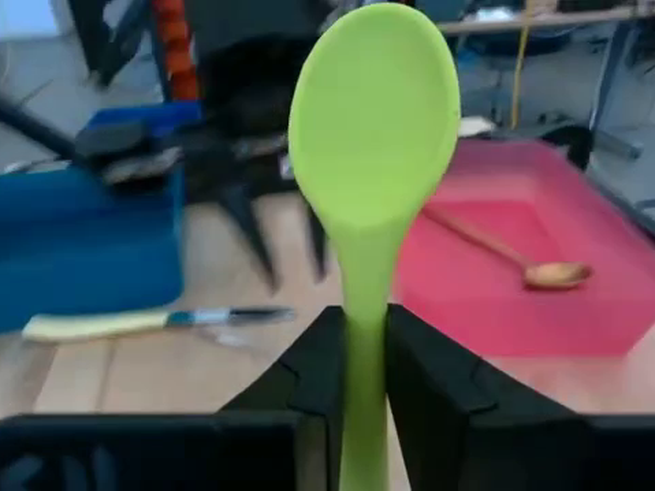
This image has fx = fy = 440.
Prompt: Report the depth value at the brown spoon near (510, 256). Give it in centimetres. Answer in JSON.
Response: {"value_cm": 42.4}

Prompt: When you look at this photo, can you tell me which of the two, the cream-handled knife near (138, 323) or the spot at pixel (410, 241), is positioned farther away from the camera that took it? Answer in JSON.
Response: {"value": "spot at pixel (410, 241)"}

Prompt: Which object has the greater depth, the green spoon near (373, 122) or the red tray near (549, 238)? Answer in JSON.
Response: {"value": "red tray"}

